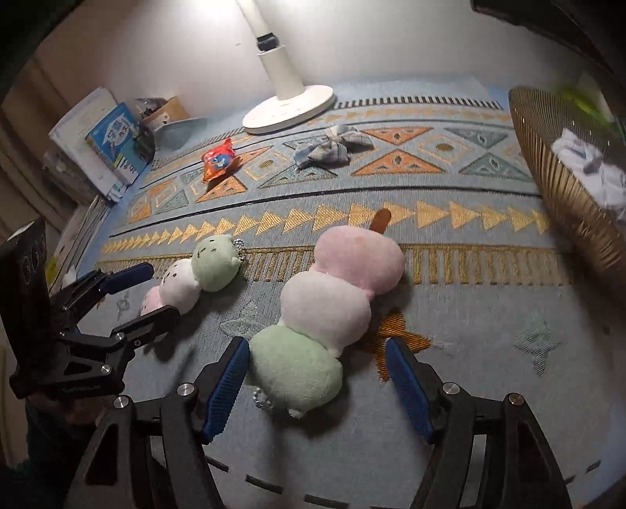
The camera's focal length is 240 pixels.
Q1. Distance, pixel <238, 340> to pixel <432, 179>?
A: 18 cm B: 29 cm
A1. A

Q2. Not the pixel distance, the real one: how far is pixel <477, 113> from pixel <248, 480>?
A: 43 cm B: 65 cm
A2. A

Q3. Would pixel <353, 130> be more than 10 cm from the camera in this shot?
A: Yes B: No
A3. A

